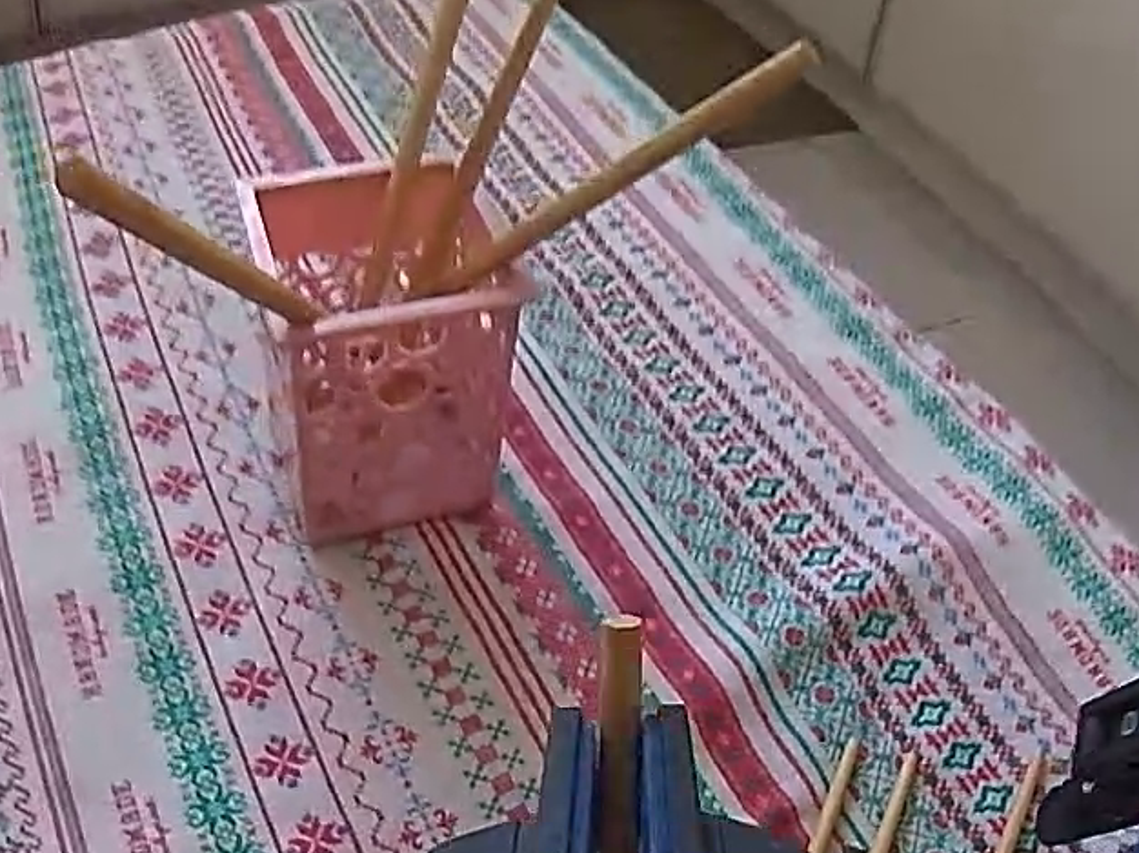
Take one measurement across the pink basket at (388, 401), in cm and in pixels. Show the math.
Actual size ≈ 7.0 cm
Edges: (280, 362), (517, 327)
Apparent size = √((517 - 280)² + (362 - 327)²) = 240 px
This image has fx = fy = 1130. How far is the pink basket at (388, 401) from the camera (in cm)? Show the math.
Depth = focal length · actual size / apparent size = 1130 · 7.0 / 240 = 33.0 cm
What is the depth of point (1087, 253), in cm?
96.6
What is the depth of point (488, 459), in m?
0.366
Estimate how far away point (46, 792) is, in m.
0.287
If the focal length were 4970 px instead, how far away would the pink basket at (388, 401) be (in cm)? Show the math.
Depth = focal length · actual size / apparent size = 4970 · 7.0 / 240 = 145.0 cm
